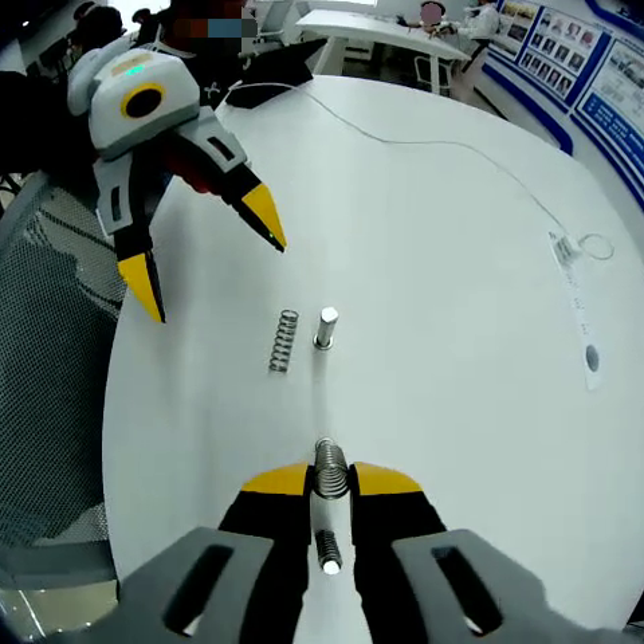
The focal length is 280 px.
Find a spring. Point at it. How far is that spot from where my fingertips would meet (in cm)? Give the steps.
Where the fingertips would meet: at (341, 460), depth ≈ 12.5 cm
Spring: at (283, 338), depth ≈ 23.9 cm
Forward = object depth - fingertip depth = 23.9 - 12.5 = 11.4 cm
Right of the fingertips ≈ -4.6 cm
Down from the fingertips ≈ -5.5 cm
Total distance = √(forward² + right² + down²) = √(11.4² + (-4.6)² + (-5.5)²) = 13.5 cm
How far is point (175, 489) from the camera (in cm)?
18.4
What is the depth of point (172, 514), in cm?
17.5
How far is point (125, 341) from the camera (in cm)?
22.1
